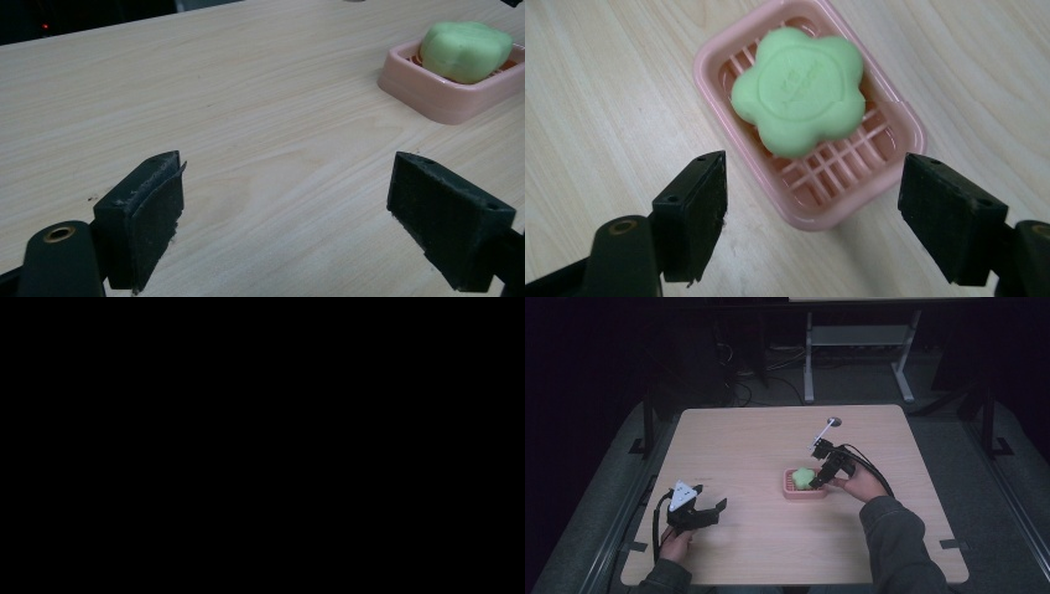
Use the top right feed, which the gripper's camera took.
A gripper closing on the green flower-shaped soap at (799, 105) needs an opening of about 5.6 cm.
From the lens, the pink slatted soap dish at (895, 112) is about 14.0 cm away.
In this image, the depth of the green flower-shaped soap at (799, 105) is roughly 12.0 cm.
